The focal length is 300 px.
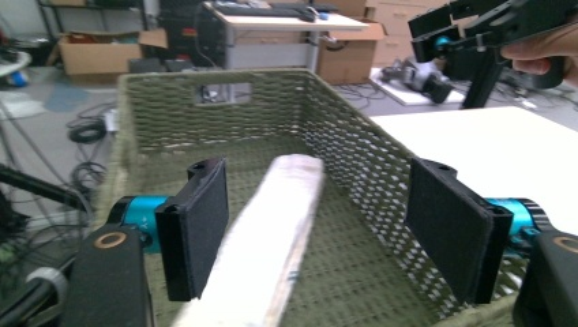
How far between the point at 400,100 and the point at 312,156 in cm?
224.3

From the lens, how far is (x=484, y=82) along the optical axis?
1.47m

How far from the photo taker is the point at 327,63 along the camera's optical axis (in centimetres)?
252.9

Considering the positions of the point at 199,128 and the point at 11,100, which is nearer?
the point at 199,128

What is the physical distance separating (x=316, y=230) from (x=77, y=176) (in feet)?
4.36

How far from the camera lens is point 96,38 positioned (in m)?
2.26

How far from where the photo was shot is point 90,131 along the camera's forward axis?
5.517 ft

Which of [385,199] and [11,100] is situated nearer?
[385,199]

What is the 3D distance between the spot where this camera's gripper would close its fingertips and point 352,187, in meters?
0.27

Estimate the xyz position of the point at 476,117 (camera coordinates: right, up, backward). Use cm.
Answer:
(43.2, 10.6, -67.9)

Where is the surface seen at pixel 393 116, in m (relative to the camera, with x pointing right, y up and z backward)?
(0.226, 0.102, -0.642)

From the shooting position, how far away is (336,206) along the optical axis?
372 millimetres

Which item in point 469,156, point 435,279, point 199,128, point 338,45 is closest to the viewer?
point 435,279

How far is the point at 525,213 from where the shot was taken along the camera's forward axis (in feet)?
0.25

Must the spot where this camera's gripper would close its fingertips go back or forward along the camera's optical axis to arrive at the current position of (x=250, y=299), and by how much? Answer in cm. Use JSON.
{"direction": "forward", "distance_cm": 12.8}

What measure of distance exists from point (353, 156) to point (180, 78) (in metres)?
0.25

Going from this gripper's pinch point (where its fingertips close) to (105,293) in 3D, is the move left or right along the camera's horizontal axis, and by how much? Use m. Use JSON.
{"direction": "left", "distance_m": 0.042}

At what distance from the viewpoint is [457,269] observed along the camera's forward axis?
0.08 m

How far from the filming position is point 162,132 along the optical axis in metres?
0.42

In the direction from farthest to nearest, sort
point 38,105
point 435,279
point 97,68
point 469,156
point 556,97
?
point 556,97 → point 97,68 → point 38,105 → point 469,156 → point 435,279

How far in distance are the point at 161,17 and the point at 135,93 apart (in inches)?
100.72

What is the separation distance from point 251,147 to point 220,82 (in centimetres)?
11.0

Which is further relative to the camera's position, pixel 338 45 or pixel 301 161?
pixel 338 45

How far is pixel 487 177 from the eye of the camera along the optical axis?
0.47 metres

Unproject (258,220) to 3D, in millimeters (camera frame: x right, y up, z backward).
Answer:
(-34, -61, -322)

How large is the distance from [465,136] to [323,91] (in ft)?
1.17

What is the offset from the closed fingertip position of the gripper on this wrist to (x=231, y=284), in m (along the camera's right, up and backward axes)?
(-0.059, -0.096, -0.138)
